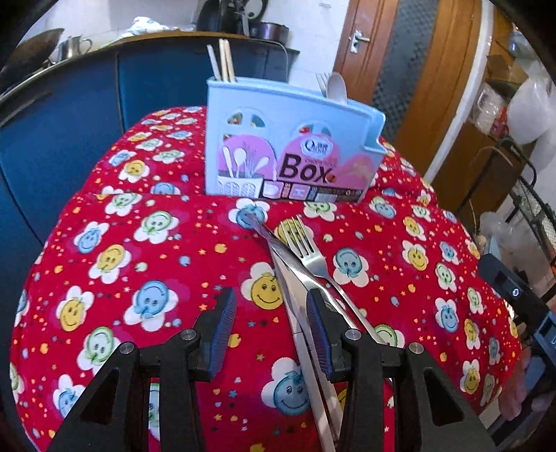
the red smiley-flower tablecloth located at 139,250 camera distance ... 0.15 meters
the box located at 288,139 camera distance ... 0.17 meters
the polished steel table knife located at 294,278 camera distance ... 0.15 meters
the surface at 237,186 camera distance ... 0.20 meters
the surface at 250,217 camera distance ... 0.19 meters
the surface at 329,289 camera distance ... 0.16 meters
